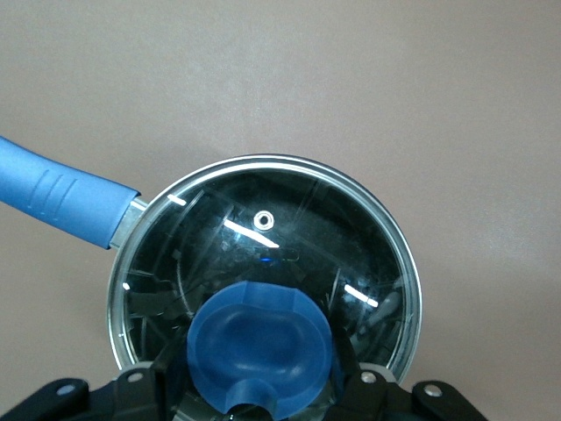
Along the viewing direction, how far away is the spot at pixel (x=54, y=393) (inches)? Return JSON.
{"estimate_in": 4.0}

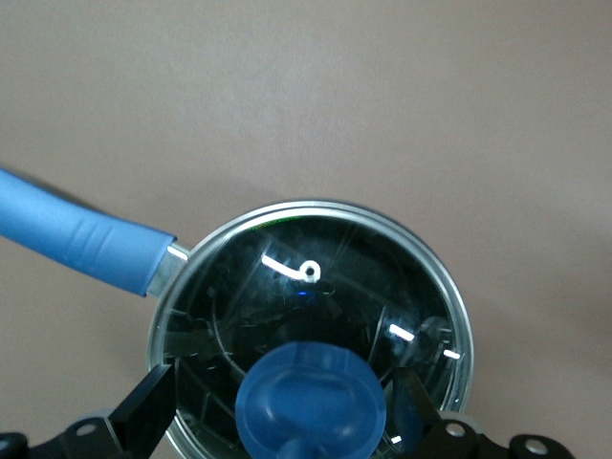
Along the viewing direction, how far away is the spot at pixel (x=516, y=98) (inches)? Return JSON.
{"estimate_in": 10.3}

